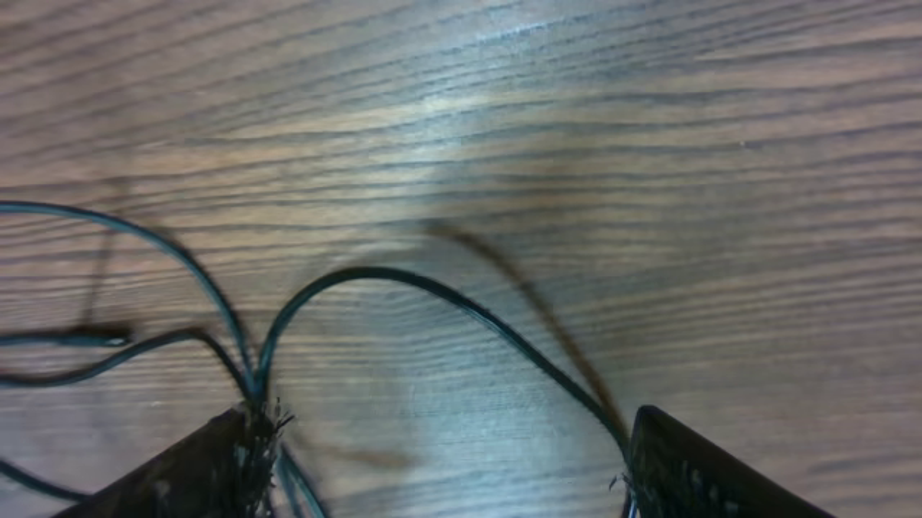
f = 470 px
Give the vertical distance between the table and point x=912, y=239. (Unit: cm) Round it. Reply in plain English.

Its height is 0 centimetres.

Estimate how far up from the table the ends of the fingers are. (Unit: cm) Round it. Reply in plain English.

The drop is 10 centimetres.

